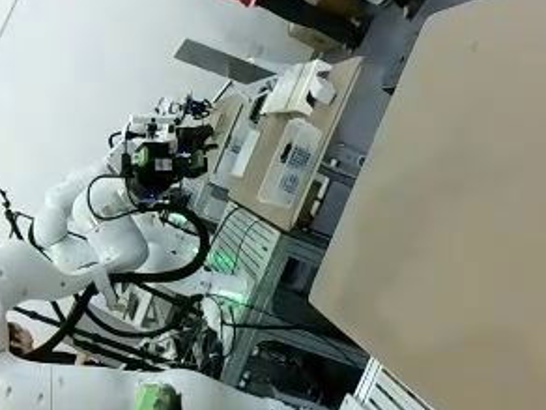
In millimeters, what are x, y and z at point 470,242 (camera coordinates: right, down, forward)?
(244, 46, 814)

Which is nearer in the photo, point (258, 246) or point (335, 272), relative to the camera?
point (335, 272)

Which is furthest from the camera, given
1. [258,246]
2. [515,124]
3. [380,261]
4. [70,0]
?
[70,0]

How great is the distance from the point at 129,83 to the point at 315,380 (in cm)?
248.7

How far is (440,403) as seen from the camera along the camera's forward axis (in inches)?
28.97

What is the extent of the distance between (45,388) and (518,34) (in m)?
0.85

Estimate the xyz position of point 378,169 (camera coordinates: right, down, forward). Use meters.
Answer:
(0.187, -0.063, 1.191)

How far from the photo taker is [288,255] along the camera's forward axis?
2.30 m

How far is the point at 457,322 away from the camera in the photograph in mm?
772

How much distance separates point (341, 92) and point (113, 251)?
4.726 ft

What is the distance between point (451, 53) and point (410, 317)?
1.540 ft

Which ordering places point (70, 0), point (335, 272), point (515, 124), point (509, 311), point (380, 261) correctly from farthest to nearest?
1. point (70, 0)
2. point (335, 272)
3. point (380, 261)
4. point (515, 124)
5. point (509, 311)

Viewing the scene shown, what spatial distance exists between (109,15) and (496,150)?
3.78m

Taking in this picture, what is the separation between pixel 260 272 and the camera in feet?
7.61

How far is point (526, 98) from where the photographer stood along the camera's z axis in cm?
81.8

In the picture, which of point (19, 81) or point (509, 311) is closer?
point (509, 311)

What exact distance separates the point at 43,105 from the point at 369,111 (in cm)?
211.3

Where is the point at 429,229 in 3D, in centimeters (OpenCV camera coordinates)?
(21.7, 3.4, 92.7)

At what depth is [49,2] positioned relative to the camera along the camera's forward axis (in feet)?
13.37

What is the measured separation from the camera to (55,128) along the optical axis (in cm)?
425.1

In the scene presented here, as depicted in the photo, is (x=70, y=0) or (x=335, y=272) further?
(x=70, y=0)

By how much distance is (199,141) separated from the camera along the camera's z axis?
123.8 centimetres

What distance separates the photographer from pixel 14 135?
4198 millimetres
